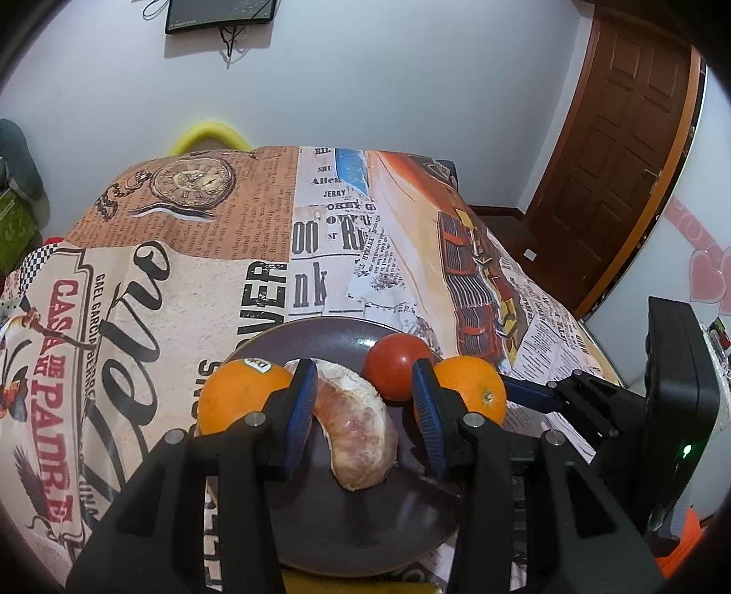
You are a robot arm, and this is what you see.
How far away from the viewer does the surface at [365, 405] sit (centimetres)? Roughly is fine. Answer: I'd estimate 17 cm.
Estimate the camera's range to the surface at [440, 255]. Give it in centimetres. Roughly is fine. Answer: Approximately 33 cm.
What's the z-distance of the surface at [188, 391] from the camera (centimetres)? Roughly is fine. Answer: It's about 17 cm away.
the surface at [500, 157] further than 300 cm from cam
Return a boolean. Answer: false
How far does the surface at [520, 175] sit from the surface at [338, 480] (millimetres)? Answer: About 2156 mm.
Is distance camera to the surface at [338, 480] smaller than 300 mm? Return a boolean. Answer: true
